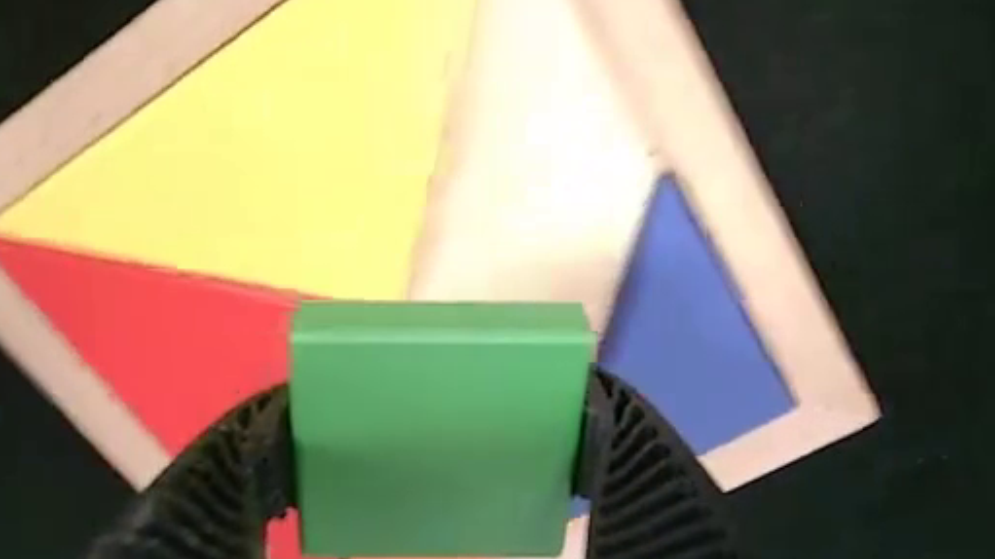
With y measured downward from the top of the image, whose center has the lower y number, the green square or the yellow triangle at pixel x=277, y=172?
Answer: the yellow triangle
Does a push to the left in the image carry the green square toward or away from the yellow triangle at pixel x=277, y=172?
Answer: toward
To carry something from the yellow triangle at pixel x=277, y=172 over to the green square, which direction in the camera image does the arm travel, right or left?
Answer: right
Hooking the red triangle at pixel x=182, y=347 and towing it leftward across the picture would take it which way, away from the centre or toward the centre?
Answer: away from the centre
